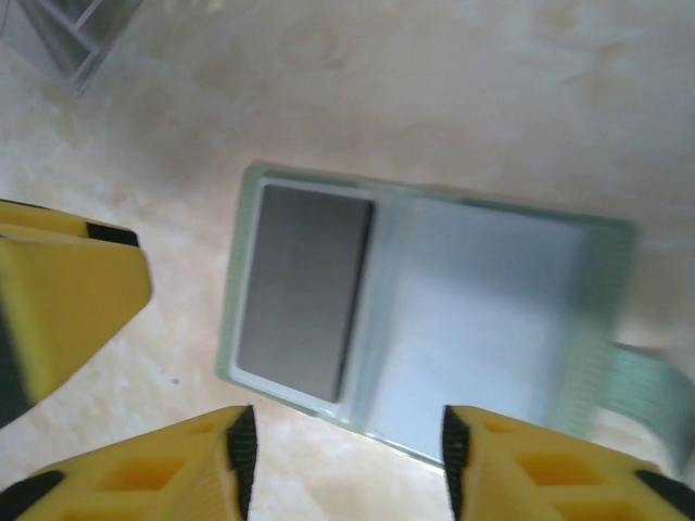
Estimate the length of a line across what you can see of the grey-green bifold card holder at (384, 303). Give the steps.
Physical size ≈ 17.2 cm
Edge pixels: (226, 296), (638, 353)
Apparent size = √((638 − 226)² + (353 − 296)²) = 416 px
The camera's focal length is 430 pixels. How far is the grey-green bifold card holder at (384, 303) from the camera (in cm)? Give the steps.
Depth = focal length × physical size / apparent size = 430 × 17.2 / 416 = 17.8 cm
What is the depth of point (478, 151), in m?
0.159
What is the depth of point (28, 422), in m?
0.287
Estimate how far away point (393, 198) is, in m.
0.173
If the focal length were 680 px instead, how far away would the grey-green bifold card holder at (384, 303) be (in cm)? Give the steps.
Depth = focal length × physical size / apparent size = 680 × 17.2 / 416 = 28.1 cm
